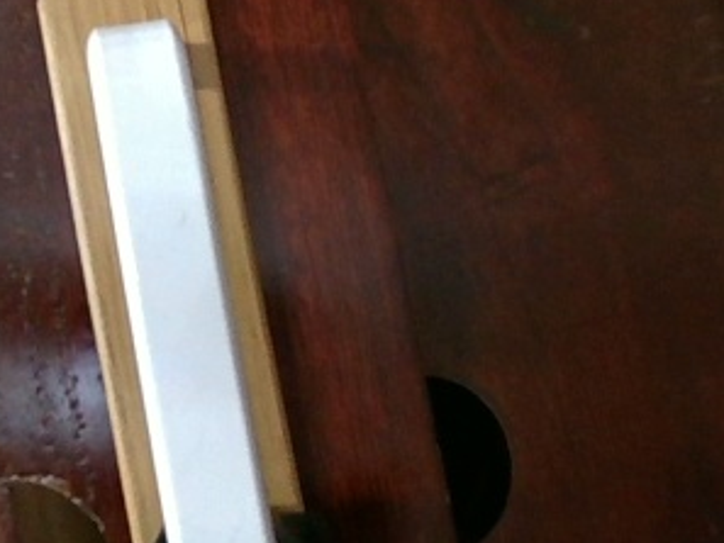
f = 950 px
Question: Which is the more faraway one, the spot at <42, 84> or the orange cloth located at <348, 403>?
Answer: not in this picture

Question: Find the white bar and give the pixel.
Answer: <176, 417>

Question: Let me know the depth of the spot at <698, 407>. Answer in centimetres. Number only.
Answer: 21.5

